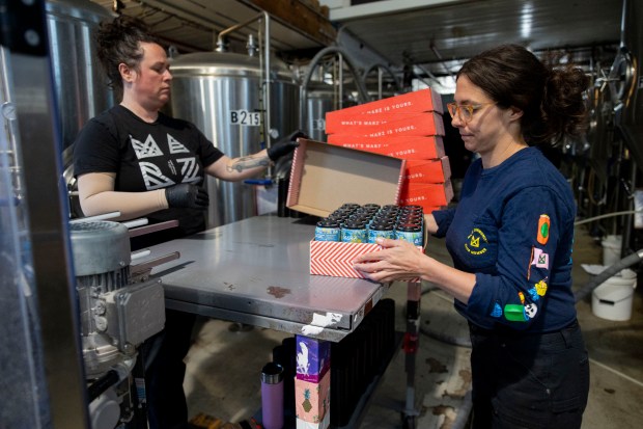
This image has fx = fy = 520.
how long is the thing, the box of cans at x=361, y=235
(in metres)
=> 0.36 meters.
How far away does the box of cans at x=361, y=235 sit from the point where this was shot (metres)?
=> 1.56 meters.
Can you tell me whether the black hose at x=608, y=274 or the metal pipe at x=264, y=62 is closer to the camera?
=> The black hose.
